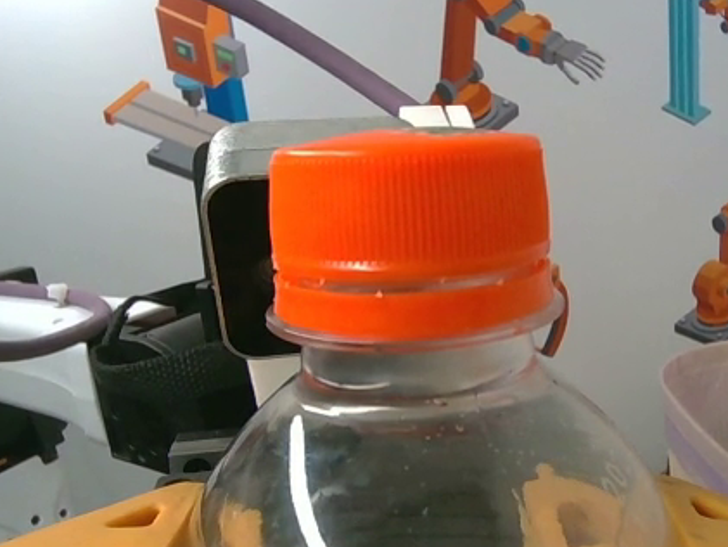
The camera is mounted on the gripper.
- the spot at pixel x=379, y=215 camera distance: 69 millimeters
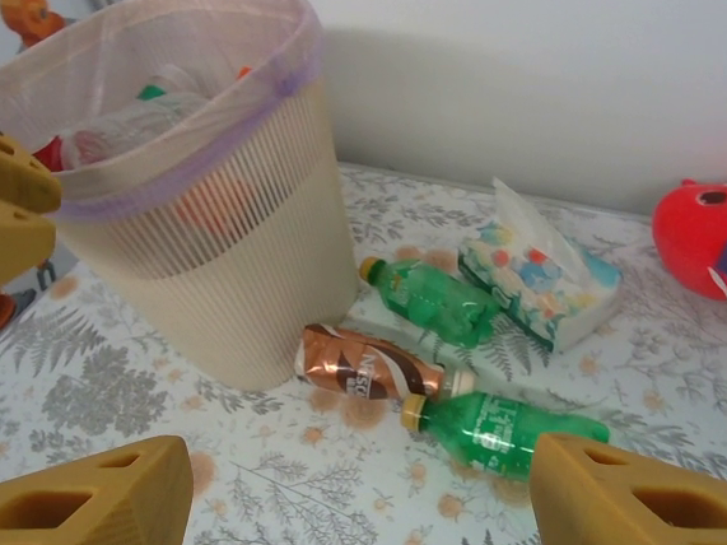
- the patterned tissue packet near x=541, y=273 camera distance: 466 millimeters
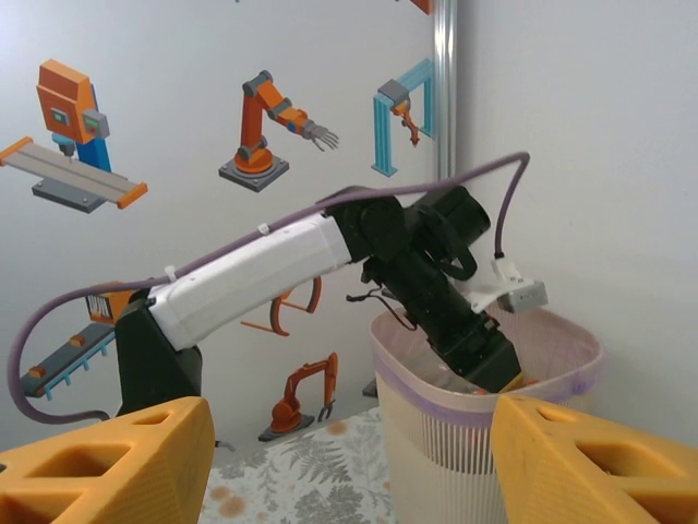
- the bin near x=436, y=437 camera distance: 454 millimeters
